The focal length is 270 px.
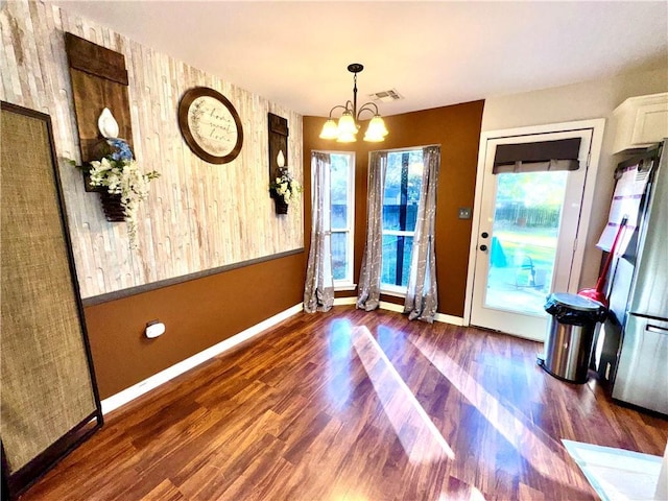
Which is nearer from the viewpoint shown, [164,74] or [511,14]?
[511,14]

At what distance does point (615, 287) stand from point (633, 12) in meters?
1.81

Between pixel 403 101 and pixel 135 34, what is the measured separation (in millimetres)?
2316

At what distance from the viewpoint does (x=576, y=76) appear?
2.33m

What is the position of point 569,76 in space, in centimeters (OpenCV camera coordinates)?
(200, -148, 233)

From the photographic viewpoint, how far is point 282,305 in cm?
339

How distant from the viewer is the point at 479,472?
4.82 ft

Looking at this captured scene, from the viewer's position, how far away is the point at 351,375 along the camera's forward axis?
91.6 inches

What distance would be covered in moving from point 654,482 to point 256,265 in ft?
10.2

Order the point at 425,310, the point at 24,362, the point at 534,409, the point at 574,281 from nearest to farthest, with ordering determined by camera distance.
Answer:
the point at 24,362, the point at 534,409, the point at 574,281, the point at 425,310

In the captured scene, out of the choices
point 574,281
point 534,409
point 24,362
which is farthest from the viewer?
point 574,281

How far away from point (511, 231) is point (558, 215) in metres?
0.41

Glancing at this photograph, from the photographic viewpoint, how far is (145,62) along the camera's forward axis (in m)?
1.93

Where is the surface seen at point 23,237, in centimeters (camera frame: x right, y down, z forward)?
(-152, -6, 135)

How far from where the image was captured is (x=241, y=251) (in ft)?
9.09

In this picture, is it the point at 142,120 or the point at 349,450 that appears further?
the point at 142,120

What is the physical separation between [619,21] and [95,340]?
378 cm

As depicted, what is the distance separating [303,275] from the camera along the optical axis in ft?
12.0

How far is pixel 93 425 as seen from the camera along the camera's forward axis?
1740 mm

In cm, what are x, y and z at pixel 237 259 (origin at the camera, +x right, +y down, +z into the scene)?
(-96, 9, 274)

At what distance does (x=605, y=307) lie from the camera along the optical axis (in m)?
2.19

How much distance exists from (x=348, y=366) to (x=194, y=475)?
4.33 feet

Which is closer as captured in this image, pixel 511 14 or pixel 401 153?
pixel 511 14
